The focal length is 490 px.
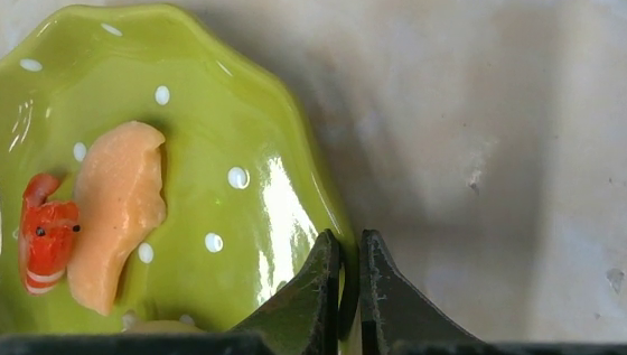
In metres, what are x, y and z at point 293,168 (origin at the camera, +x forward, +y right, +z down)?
(0.154, -0.006, -0.003)

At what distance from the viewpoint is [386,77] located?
0.149 meters

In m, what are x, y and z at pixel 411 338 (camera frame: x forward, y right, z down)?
(0.073, 0.015, 0.025)

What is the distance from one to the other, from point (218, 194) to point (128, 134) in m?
0.038

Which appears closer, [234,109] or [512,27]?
[512,27]

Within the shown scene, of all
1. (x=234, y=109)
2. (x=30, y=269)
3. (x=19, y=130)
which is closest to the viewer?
(x=234, y=109)

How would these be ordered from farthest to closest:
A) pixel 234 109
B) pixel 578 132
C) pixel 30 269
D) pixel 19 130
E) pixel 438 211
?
1. pixel 19 130
2. pixel 30 269
3. pixel 234 109
4. pixel 438 211
5. pixel 578 132

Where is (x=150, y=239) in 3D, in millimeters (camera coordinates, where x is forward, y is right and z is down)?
(187, -60, 23)

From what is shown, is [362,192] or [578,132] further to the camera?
[362,192]

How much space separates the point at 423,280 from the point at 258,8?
0.353 feet

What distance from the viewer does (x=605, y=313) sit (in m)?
0.123

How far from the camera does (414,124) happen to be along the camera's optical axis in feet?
0.479

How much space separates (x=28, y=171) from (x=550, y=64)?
0.691ft

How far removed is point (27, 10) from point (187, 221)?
0.132 metres

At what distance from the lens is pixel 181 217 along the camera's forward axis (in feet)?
0.591

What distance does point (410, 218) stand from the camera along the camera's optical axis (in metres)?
0.149

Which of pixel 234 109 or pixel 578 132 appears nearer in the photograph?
pixel 578 132

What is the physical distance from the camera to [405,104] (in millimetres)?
147

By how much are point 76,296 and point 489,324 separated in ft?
0.507

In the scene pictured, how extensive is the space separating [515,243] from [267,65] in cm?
10.1

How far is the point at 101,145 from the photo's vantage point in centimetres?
18.0

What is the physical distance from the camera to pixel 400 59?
0.482ft

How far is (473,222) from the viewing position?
0.457ft
